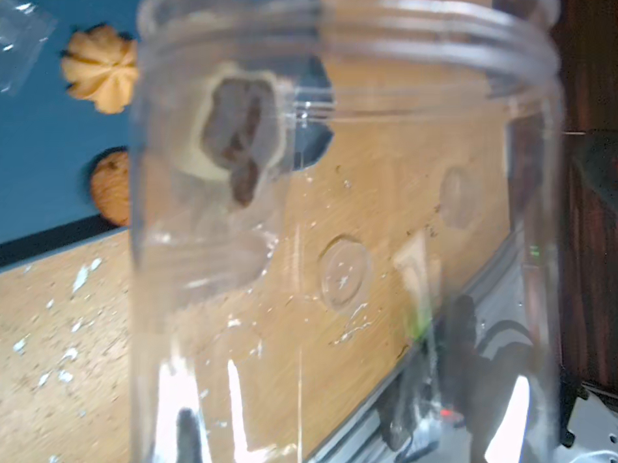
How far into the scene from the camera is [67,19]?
231 millimetres

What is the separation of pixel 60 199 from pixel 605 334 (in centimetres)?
78.0

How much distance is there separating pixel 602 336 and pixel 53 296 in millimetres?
774

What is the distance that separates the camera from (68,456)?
274 mm

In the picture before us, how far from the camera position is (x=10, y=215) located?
9.06 inches

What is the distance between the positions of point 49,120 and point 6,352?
0.381 ft

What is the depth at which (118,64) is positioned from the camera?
24.5 cm

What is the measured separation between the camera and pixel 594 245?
0.647m

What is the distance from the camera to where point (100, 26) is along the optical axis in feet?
0.789

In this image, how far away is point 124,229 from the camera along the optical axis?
272 millimetres

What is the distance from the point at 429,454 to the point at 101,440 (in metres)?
0.276

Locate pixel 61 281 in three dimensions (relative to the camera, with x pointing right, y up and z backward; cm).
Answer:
(-13.7, -2.5, -25.5)

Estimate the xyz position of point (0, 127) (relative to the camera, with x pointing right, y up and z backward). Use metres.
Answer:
(-0.152, 0.049, -0.220)

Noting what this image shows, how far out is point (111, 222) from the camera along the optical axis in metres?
0.262

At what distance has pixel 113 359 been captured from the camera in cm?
28.3

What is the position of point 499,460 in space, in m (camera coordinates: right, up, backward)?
(0.123, -0.136, -0.288)
